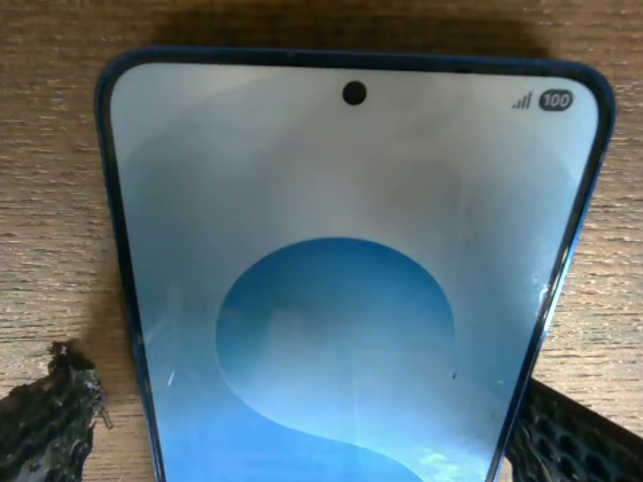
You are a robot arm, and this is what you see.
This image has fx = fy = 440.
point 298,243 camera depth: 0.074 m
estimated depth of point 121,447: 0.103 m
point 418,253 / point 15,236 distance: 0.075 m
